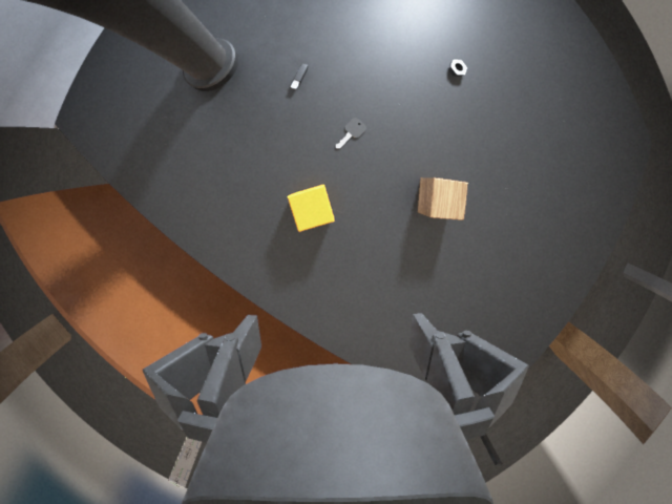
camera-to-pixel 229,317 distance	65.1 cm
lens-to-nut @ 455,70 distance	31.0 cm
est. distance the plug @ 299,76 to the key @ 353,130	11.3 cm
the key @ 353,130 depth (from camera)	34.6 cm
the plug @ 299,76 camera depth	31.2 cm
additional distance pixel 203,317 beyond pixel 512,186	20.0 cm
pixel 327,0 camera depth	28.1 cm
